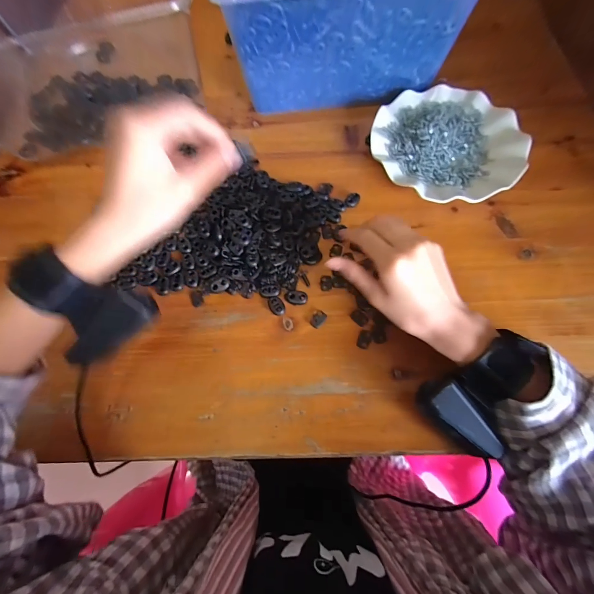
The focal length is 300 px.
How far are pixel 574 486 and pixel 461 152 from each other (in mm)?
360

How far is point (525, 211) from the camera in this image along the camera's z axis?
1.158 feet

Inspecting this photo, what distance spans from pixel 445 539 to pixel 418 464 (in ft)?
0.705

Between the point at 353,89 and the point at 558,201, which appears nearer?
the point at 558,201

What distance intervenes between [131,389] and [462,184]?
42.6 centimetres

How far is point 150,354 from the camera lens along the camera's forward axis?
30.2cm

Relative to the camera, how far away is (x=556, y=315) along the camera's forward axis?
301 mm

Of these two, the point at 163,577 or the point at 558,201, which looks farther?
the point at 558,201

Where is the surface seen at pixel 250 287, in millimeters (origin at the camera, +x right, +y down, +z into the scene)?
(-51, -10, 324)

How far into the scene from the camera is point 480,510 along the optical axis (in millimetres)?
367

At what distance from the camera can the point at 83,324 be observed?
0.224 meters

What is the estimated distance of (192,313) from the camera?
1.048ft

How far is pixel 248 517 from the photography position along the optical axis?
10.73 inches

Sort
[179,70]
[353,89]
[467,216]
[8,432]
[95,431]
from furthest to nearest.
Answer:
[179,70], [353,89], [467,216], [95,431], [8,432]

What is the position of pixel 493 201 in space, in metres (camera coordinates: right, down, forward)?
(0.238, -0.116, 0.364)

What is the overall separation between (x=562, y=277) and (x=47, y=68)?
77.4 cm

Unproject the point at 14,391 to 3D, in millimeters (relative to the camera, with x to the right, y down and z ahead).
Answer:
(-202, 68, 215)

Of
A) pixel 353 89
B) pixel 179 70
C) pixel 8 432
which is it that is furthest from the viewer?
pixel 179 70

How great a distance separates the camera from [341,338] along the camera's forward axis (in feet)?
1.000

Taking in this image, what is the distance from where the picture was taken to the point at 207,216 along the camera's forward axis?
14.16 inches

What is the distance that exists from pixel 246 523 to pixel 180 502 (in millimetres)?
370

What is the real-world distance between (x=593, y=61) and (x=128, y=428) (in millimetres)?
797

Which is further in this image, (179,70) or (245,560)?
(179,70)
